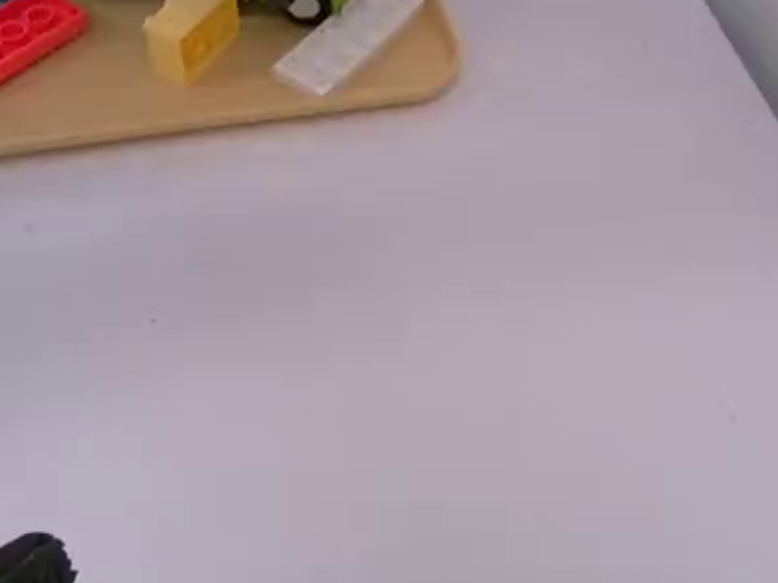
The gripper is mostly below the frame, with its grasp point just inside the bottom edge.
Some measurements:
For the tool tip to get to the yellow block at [193, 26], move it 121 mm left, 23 mm up and 320 mm forward.
